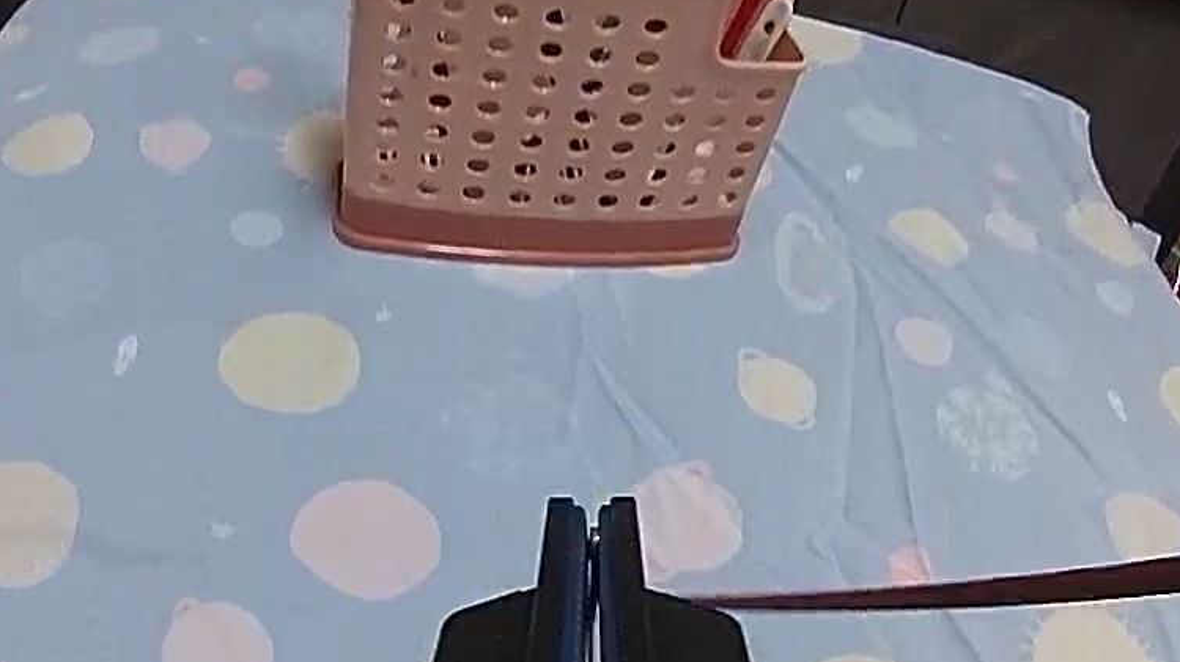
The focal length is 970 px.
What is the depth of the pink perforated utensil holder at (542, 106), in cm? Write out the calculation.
True size ~ 18.0 cm
Edge pixels: (348, 57), (789, 96)
Size in pixels = sqrt((789 - 348)**2 + (96 - 57)**2) = 443 px
Distance from the camera = focal length * true size / size in pixels = 970 * 18.0 / 443 = 39.4 cm
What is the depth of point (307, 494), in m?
0.311
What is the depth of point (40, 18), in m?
0.494
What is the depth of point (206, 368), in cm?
33.9
